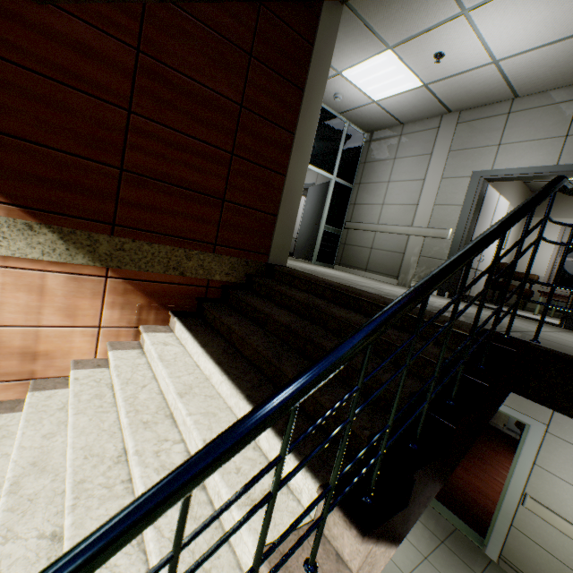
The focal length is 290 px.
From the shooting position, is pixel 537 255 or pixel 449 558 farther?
pixel 537 255

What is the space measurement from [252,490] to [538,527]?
4915 millimetres

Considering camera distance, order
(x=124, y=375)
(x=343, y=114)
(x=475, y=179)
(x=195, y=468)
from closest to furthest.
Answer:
(x=195, y=468)
(x=124, y=375)
(x=475, y=179)
(x=343, y=114)

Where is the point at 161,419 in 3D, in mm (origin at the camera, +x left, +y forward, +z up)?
(834, 1914, -888)

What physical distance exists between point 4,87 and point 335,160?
18.3ft

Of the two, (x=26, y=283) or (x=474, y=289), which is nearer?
(x=26, y=283)

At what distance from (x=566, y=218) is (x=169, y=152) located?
9.84m

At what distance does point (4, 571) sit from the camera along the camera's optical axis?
1255mm

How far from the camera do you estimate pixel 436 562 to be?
3943mm

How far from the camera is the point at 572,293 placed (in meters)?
3.80

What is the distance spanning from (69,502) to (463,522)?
5.84m

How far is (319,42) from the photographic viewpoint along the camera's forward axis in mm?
3383

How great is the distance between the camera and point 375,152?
6.56 metres

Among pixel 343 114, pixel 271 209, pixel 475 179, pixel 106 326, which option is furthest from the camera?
pixel 343 114

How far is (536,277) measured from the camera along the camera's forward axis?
24.0 feet

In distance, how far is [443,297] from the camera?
192 inches

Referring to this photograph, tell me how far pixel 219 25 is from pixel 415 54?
2.89 m

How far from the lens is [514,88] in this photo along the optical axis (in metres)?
4.29

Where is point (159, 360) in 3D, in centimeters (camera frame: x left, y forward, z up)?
(104, 234, -60)

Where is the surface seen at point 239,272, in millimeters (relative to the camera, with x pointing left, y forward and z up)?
(573, 3490, 169)

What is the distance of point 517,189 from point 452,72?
16.4ft

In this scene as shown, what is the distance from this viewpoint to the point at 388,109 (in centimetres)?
561

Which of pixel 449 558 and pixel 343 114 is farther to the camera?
pixel 343 114
